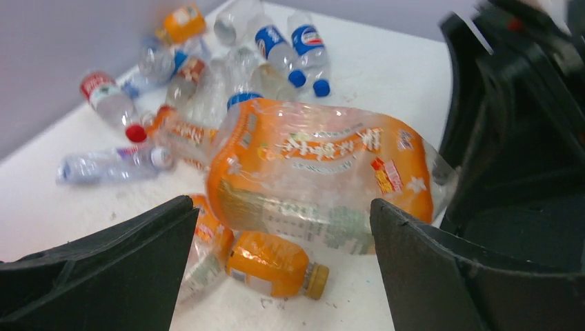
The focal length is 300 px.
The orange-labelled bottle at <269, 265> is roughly 6.7 cm across.
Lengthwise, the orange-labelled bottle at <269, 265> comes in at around 11.4 cm.
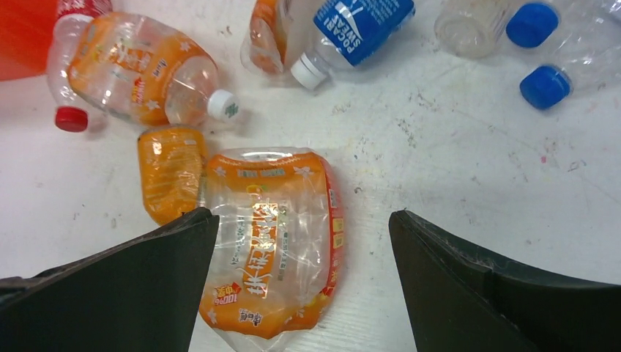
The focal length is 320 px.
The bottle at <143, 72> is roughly 9.6 cm across.
